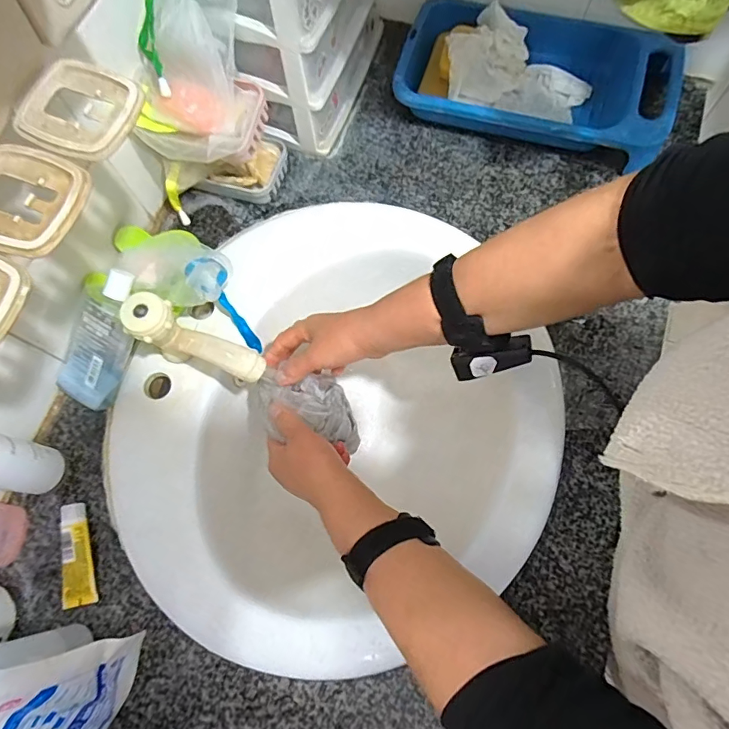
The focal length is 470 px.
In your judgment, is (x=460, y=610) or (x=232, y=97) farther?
(x=232, y=97)

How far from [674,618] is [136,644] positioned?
0.42m

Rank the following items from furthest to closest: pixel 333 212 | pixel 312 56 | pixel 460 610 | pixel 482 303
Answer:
pixel 333 212 > pixel 312 56 > pixel 482 303 > pixel 460 610

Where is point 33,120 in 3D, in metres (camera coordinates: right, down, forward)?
(-0.218, -0.161, 0.315)

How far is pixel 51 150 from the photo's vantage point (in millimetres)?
311

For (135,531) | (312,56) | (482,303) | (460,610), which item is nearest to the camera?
(460,610)

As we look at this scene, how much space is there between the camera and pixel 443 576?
1.080 feet

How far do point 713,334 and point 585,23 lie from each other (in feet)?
1.84

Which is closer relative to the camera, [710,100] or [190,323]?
[190,323]

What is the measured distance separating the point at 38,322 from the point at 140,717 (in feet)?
1.24

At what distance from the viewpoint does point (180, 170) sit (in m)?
0.56

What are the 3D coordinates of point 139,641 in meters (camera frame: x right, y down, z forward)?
(-0.204, 0.251, 0.419)

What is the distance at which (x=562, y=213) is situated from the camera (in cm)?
32.0

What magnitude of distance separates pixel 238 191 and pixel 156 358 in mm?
228

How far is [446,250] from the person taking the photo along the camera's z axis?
0.55 meters

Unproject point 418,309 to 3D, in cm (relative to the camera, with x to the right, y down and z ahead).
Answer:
(4.5, -4.5, 39.8)

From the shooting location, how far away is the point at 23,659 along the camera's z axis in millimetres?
351

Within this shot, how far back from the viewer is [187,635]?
428mm

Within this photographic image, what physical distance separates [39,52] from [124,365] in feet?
0.91

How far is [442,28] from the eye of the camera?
63.0cm

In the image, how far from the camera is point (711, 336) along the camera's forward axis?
238mm

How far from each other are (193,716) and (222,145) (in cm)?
54.2

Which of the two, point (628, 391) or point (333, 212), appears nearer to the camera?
point (628, 391)
